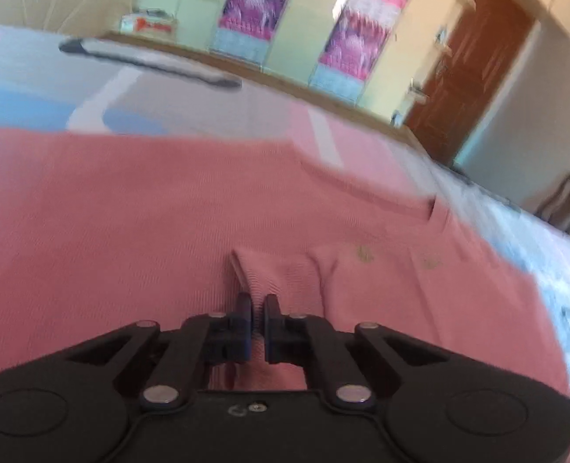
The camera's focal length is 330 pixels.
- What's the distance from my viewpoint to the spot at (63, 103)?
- Depth: 22.5 centimeters.
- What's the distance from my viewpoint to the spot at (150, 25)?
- Depth: 166.9 centimeters.
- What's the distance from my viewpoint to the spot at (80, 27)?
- Depth: 111.2 centimeters.
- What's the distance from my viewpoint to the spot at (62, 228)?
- Depth: 14.5 centimeters.
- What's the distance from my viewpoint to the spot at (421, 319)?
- Depth: 21.1 centimeters.
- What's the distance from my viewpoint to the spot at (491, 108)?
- Depth: 284.8 centimeters.
